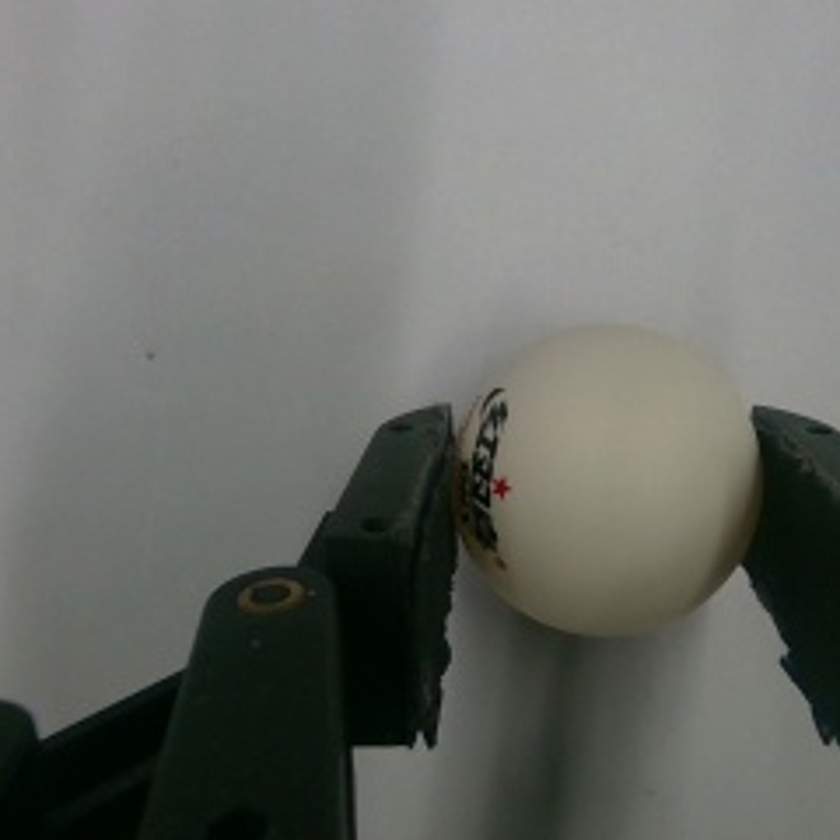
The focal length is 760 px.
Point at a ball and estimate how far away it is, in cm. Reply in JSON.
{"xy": [607, 477], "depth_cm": 7.5}
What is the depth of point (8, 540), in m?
0.123
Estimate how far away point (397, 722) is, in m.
0.073
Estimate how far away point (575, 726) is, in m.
0.122
